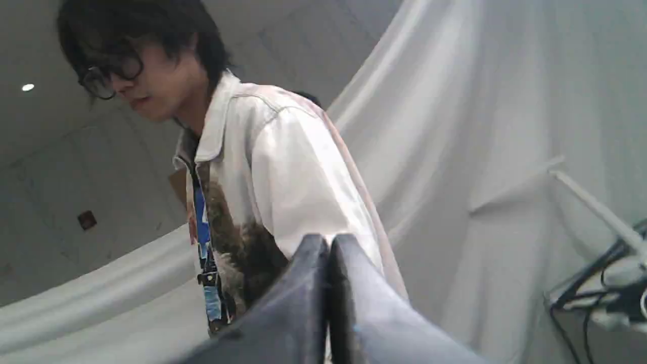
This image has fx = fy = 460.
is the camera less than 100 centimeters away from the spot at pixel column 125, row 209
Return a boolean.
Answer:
false
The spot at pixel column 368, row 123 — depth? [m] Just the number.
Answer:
1.158
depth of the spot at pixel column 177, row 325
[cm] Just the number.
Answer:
103.5
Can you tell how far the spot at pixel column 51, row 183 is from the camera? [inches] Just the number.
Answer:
97.6
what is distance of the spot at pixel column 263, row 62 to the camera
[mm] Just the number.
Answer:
2512
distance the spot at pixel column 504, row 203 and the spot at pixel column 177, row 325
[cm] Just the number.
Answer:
89.0
